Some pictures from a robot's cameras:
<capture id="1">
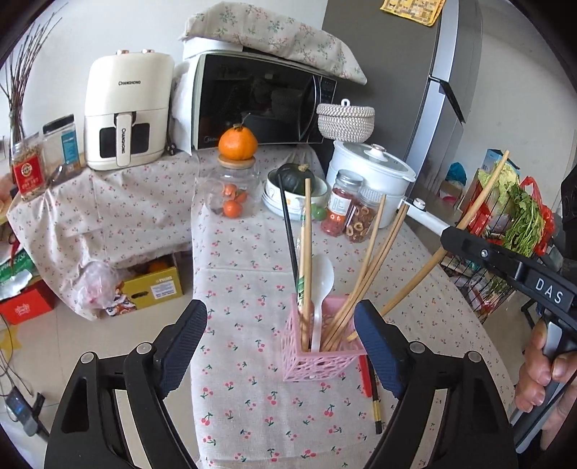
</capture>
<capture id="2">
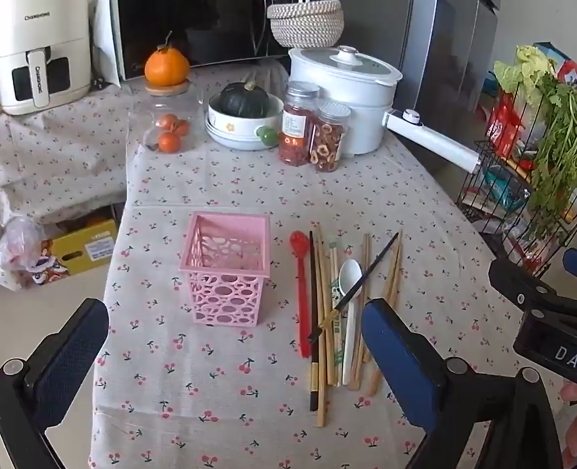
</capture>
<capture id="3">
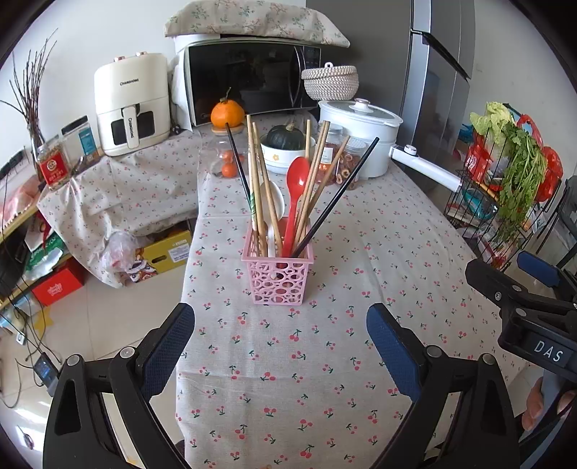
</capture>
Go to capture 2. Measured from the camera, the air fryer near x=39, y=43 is 351 mm away.
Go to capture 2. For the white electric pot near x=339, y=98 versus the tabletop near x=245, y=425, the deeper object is the white electric pot.
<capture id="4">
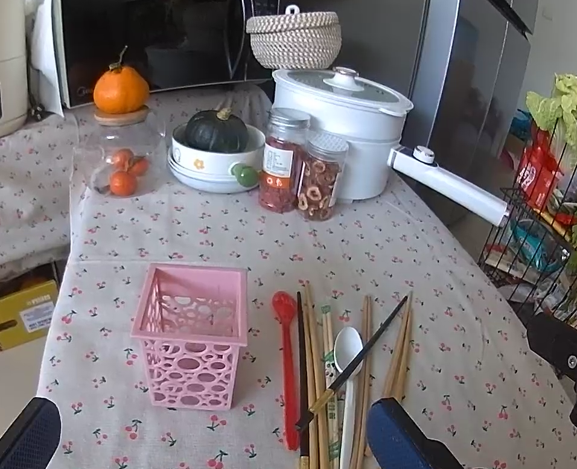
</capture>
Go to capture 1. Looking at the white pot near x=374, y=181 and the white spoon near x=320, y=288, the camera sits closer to the white spoon.
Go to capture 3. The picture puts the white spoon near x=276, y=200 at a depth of 273 mm.
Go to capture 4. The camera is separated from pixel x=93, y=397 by 266 mm.
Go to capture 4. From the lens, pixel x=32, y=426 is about 70 mm away.
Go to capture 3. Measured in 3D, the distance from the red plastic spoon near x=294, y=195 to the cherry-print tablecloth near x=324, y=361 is 208 mm.
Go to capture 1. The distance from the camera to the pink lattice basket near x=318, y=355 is 187 mm.
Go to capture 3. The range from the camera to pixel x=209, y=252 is 371 mm.
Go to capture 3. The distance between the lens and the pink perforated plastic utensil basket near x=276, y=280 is 265 mm.
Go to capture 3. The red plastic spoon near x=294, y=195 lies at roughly 257 mm from the camera.
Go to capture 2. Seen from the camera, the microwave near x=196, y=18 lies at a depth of 518 mm.
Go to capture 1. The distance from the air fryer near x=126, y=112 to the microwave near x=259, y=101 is 340 mm.
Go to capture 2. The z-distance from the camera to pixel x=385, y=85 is 495 mm.
